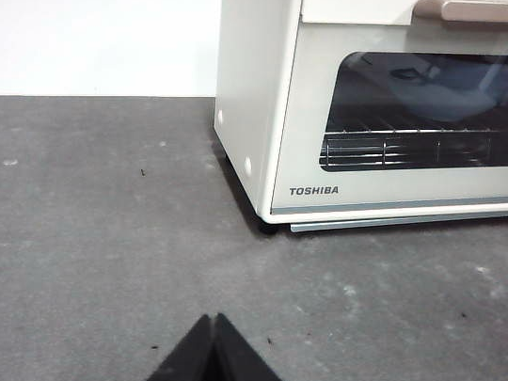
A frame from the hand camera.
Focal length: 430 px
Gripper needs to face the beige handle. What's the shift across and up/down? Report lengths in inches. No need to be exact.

6 inches to the right, 4 inches up.

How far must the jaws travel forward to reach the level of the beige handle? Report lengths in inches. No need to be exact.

7 inches.

